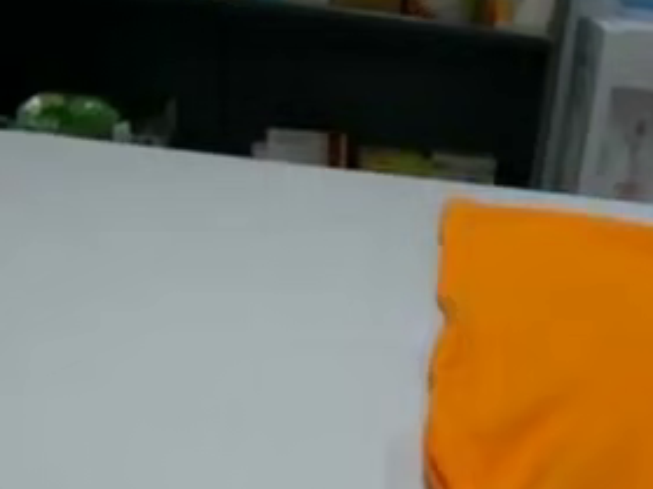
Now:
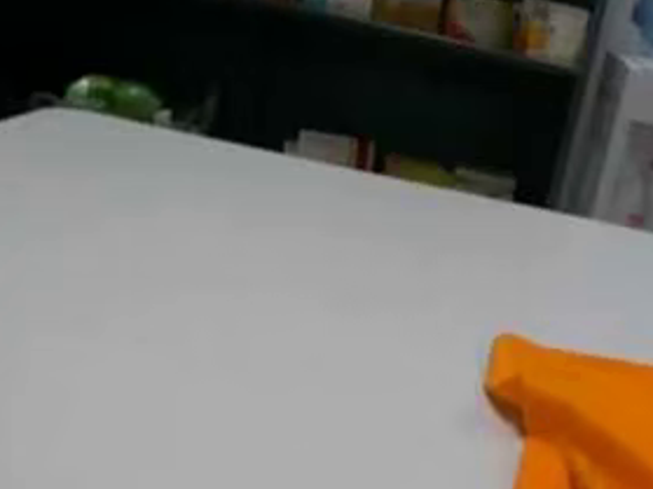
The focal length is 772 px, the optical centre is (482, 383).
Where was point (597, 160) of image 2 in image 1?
[580, 131]
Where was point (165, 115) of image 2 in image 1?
[123, 129]
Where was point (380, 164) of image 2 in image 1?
[353, 158]
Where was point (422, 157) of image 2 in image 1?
[397, 146]
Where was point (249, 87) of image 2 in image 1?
[209, 90]
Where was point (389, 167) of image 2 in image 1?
[363, 160]
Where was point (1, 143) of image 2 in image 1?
out of view
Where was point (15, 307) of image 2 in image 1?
out of view
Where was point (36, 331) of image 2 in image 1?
out of view
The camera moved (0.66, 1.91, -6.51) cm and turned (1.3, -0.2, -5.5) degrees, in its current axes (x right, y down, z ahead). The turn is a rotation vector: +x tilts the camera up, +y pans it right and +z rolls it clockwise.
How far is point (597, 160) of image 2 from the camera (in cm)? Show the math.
In image 1: (580, 131)
Lens distortion: small
Corrected for the turn = (580, 131) rotated by (-1.3, 0.2, 5.5) degrees = (605, 161)
Shift in x = 605 - 597 = 8 px, too small to triangulate
Depth: about 161.8 cm
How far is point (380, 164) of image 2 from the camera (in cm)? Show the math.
In image 1: (353, 158)
Lens distortion: small
Corrected for the turn = (353, 158) rotated by (-1.3, 0.2, 5.5) degrees = (378, 166)
Shift in x = 378 - 380 = -2 px, too small to triangulate
Depth: about 187.4 cm
